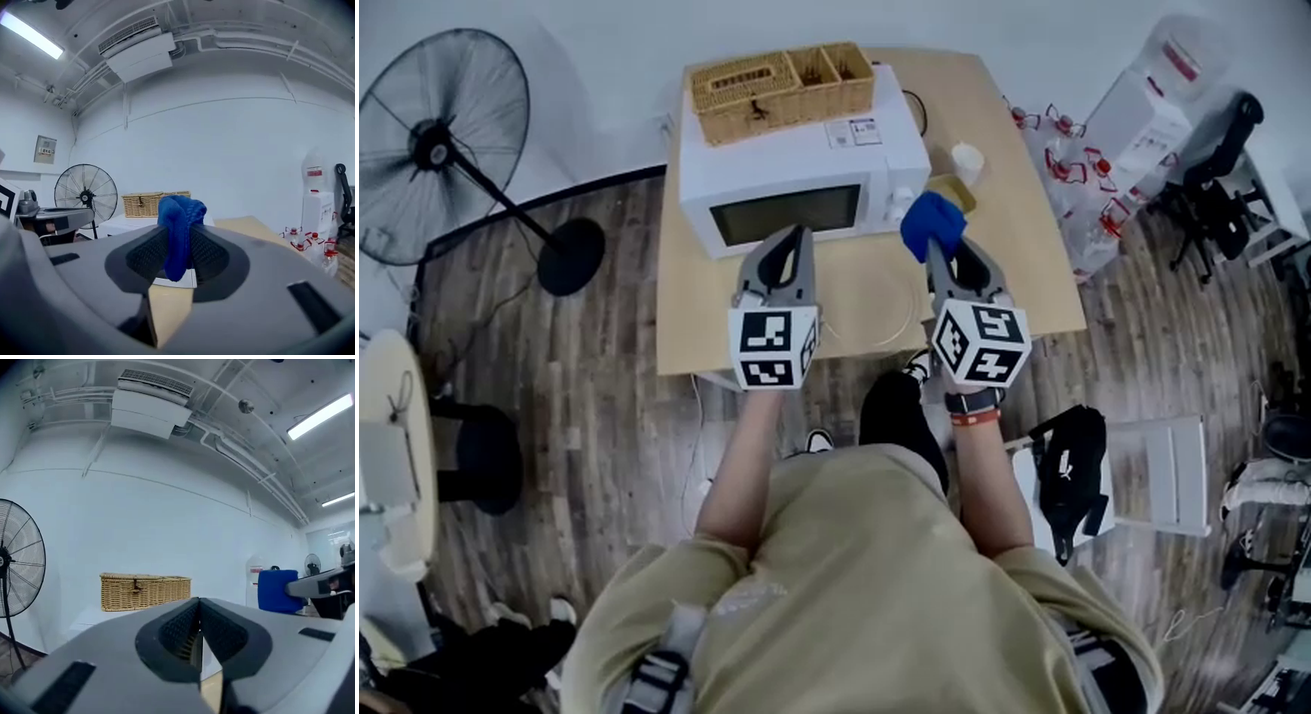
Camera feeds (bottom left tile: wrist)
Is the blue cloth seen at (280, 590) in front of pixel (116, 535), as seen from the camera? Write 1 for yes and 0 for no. 1
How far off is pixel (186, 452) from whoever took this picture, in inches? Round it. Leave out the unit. 71
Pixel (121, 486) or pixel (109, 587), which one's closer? pixel (109, 587)
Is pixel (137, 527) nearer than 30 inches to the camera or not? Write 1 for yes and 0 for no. 0
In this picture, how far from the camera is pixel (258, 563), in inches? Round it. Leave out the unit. 54
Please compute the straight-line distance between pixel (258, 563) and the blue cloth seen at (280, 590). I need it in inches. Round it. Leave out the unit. 65
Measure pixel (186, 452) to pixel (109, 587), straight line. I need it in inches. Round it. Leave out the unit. 90
